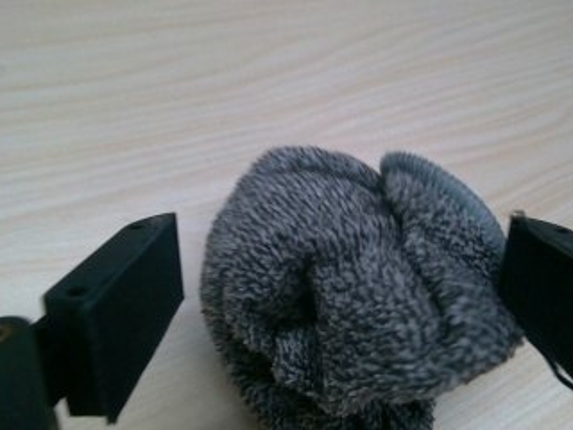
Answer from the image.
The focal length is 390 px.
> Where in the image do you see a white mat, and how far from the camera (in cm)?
not in this picture
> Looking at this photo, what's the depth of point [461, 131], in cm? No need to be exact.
22 centimeters
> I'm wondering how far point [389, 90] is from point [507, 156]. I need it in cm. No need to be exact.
8 centimeters
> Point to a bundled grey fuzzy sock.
[348, 289]
